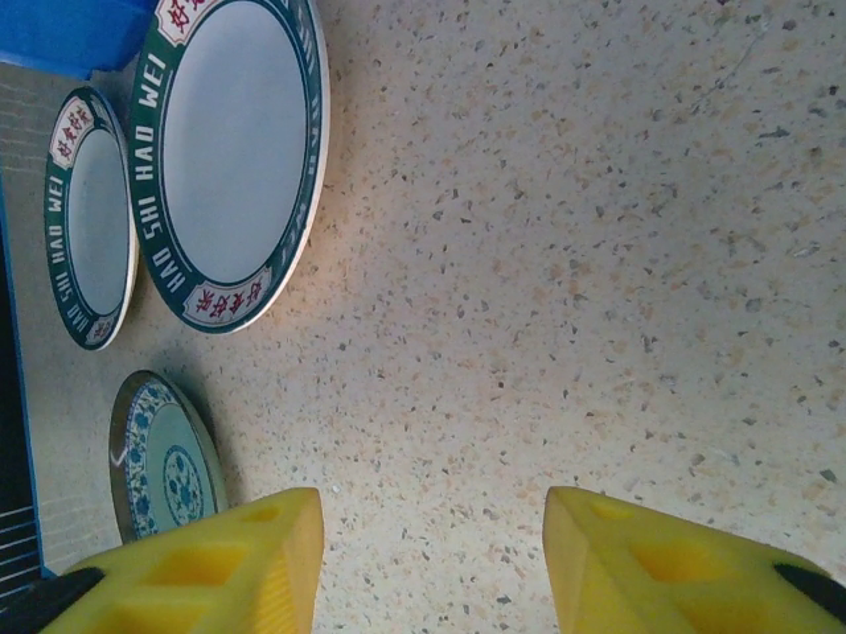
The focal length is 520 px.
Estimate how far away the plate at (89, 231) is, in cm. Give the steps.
Real size: about 17.9 cm
Opposite edges: (75, 89), (101, 348)
Size in pixels = sqrt((101 - 75)^2 + (348 - 89)^2) = 260 px
Distance = focal length * real size / size in pixels = 520 * 17.9 / 260 = 35.8 cm
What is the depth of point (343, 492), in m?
0.220
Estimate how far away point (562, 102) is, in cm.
14.5
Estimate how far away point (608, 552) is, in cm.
6.6
